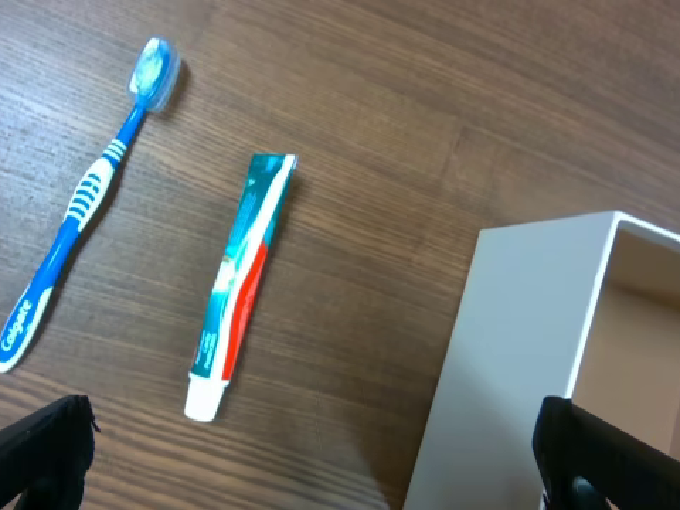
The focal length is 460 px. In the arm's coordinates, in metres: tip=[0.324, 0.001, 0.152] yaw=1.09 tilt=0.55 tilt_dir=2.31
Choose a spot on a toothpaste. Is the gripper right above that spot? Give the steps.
Toothpaste: at (233, 298)
Spot straight below the gripper: (254, 333)
Gap right in the image ≈ -0.012 m
Gap up in the image ≈ 0.020 m
Image right, in the arm's axes = (cos(yaw), sin(yaw)) = (cos(1.09), sin(1.09)) = (0.462, 0.887)
Image up, in the arm's axes = (-sin(yaw), cos(yaw)) = (-0.887, 0.462)
Move = gap right · image right + gap up · image up = -0.012 · (0.462, 0.887) + 0.020 · (-0.887, 0.462) = (-0.023, -0.001) m
New position = tip + move = (0.324, 0.001) + (-0.023, -0.001) = (0.301, 0.000) m
Distance to move = √((-0.023)² + (-0.001)²) = 0.023 m
Lined up (within 0.02 m)? 0.023 ≥ 0.02, so no
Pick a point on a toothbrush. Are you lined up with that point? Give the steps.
Toothbrush: at (156, 68)
Spot straight below the gripper: (254, 333)
Gap right in the image ≈ -0.052 m
Gap up in the image ≈ 0.134 m
Image right, in the arm's axes = (cos(yaw), sin(yaw)) = (cos(1.09), sin(1.09)) = (0.462, 0.887)
Image up, in the arm's axes = (-sin(yaw), cos(yaw)) = (-0.887, 0.462)
Move = gap right · image right + gap up · image up = -0.052 · (0.462, 0.887) + 0.134 · (-0.887, 0.462) = (-0.143, 0.016) m
New position = tip + move = (0.324, 0.001) + (-0.143, 0.016) = (0.181, 0.017) m
Distance to move = √((-0.143)² + 0.016²) = 0.144 m
Lined up (within 0.02 m)? 0.144 ≥ 0.02, so no
